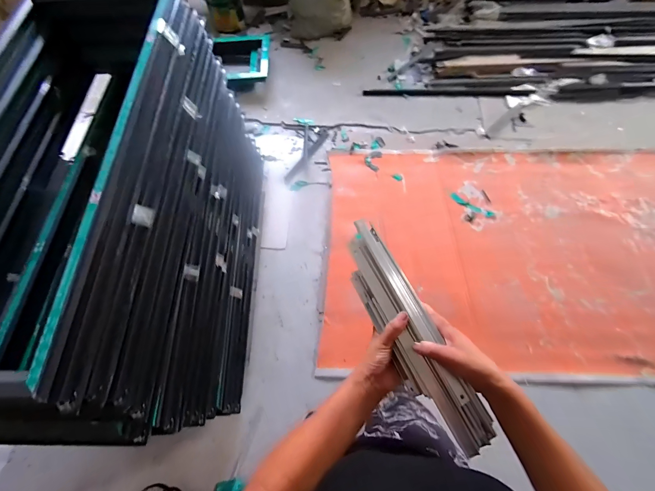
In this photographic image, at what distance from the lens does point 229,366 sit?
4.086 feet

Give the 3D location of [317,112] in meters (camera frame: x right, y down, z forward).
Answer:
(-0.077, -1.016, 2.251)

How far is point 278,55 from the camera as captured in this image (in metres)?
2.375

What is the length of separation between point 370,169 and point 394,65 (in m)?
1.122

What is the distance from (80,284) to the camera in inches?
23.14

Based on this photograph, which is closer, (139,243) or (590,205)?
(139,243)

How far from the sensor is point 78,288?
58.4 centimetres

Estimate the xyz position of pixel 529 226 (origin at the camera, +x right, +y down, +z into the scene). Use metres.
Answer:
(1.218, -0.115, 1.772)

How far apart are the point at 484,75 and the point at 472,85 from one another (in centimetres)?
11.3

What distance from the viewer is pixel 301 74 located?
7.741 feet

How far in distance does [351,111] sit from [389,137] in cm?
40.5

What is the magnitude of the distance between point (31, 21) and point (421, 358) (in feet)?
5.112

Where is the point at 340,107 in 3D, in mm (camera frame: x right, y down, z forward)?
(98, -1075, 2284)

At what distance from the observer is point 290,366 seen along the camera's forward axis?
1431 millimetres

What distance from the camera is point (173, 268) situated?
87.4 cm

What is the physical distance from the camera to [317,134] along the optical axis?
209.3 centimetres

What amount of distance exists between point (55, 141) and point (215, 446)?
53.59 inches

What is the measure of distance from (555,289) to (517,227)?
17.04 inches

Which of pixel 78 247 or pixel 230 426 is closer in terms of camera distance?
pixel 78 247

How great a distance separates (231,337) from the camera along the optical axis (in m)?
1.279

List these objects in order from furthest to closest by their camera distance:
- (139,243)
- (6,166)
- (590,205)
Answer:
1. (590,205)
2. (6,166)
3. (139,243)

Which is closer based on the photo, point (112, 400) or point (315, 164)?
point (112, 400)

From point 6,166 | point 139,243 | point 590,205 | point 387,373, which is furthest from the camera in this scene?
point 590,205
